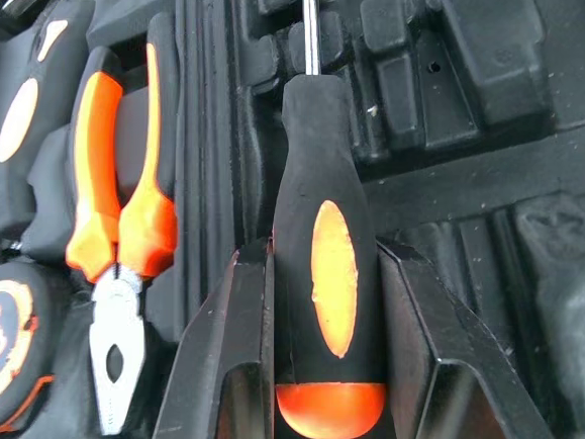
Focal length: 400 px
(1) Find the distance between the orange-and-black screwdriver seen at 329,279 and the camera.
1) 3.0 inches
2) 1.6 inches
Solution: 1
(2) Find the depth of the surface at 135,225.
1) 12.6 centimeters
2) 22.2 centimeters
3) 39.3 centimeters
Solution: 1
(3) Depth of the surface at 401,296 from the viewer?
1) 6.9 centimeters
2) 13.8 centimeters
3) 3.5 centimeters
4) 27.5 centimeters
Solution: 1
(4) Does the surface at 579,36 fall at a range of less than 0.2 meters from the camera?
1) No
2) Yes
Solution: 2
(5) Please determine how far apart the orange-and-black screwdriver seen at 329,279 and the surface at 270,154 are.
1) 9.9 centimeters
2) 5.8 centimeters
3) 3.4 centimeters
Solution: 2
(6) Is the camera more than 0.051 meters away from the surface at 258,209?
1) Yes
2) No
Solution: 1
